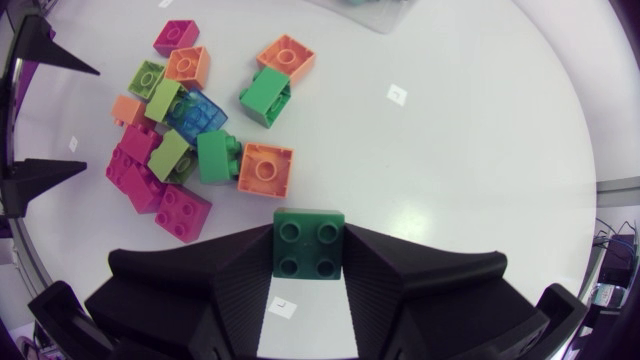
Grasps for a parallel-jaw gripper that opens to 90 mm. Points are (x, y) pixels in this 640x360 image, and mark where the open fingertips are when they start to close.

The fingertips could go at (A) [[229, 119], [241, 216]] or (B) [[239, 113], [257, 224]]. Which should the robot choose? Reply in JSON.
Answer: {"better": "A", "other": "blocked"}

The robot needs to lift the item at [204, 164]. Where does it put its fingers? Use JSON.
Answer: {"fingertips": [[238, 198], [257, 136]]}

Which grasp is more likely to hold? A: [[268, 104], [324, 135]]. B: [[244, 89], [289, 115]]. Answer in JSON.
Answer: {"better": "B", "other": "finger_hits_object"}

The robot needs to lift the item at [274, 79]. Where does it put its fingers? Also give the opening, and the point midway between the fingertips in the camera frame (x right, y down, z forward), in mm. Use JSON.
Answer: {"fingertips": [[241, 88], [292, 117]], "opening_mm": 47, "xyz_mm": [-33, -49, 159]}

